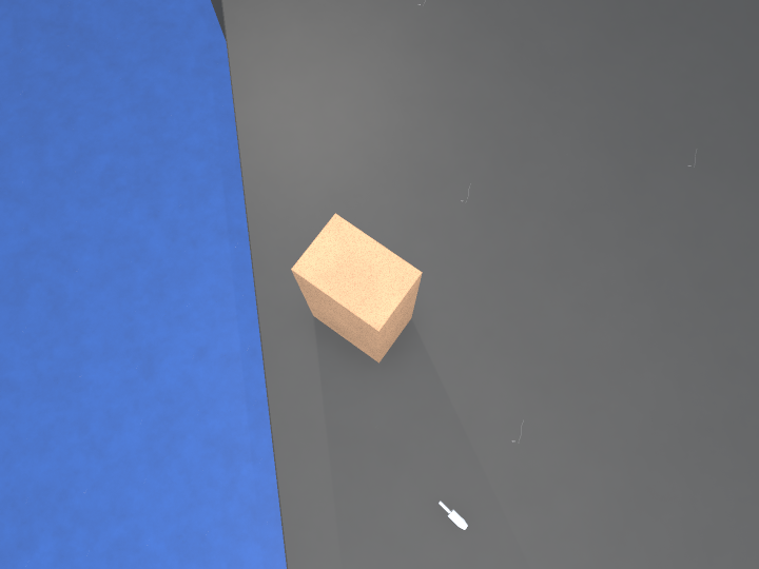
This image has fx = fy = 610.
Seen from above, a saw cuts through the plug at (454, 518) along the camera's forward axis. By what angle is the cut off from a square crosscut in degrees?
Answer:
43 deg
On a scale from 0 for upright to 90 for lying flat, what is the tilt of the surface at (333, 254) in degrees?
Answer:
90 deg
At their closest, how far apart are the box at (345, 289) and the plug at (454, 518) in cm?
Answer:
18.3 cm
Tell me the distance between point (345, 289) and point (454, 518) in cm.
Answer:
32.9 cm
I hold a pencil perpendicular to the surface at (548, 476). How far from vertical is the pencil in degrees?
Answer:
0 deg
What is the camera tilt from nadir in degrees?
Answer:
15 deg
